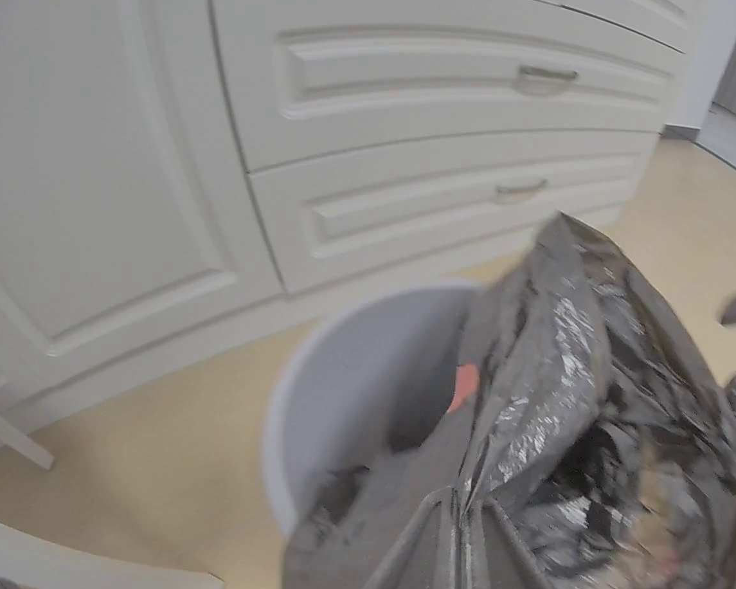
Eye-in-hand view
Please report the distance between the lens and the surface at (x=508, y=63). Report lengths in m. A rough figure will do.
0.35 m
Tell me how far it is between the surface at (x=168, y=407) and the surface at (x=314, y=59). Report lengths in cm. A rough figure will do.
49 cm
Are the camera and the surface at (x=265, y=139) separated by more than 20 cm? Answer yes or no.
yes
